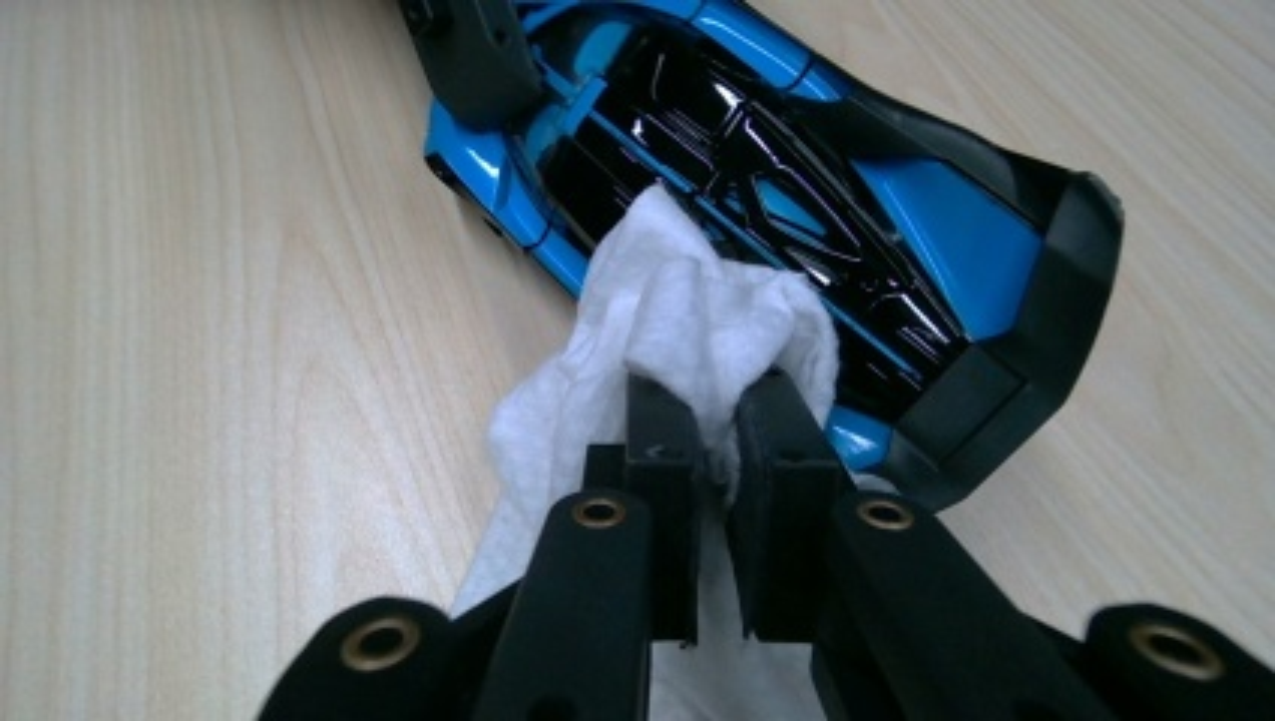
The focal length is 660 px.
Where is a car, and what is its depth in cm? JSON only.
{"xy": [948, 238], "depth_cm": 11.7}
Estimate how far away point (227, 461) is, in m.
0.13
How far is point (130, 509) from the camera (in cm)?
12.3
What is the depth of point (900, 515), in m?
0.07
